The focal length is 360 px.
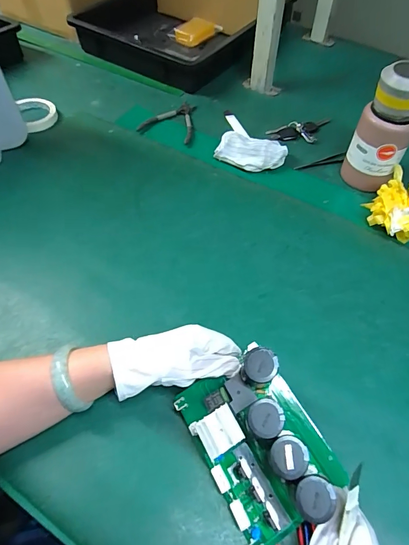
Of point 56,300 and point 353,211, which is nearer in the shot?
point 56,300

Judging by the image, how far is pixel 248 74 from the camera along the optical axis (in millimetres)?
832

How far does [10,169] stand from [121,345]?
0.428 metres

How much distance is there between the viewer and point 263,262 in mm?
525

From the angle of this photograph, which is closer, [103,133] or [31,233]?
[31,233]

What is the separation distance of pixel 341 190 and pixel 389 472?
0.439 metres

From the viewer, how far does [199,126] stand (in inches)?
29.35

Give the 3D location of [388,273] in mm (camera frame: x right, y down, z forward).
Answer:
(281, -1, 521)

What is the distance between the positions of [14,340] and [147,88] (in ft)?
1.975

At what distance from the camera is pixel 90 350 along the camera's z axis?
0.393 metres

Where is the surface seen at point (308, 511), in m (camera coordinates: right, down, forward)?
(0.088, 0.197, 0.306)

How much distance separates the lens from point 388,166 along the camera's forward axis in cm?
56.8

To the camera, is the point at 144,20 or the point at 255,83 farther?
the point at 144,20

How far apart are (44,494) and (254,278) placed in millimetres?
331

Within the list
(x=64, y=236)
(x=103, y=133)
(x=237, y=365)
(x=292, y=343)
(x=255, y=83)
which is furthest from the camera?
(x=255, y=83)

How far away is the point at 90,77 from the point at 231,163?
0.423m

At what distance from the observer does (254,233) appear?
557 millimetres

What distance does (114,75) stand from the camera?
0.808 meters

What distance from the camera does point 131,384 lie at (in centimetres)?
37.3

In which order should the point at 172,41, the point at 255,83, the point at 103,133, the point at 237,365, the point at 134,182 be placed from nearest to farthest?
the point at 237,365 < the point at 134,182 < the point at 103,133 < the point at 255,83 < the point at 172,41

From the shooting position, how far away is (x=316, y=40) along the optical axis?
957mm

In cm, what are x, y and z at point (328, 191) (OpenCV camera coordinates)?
(22.7, -14.9, 61.7)

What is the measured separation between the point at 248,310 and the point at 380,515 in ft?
0.827
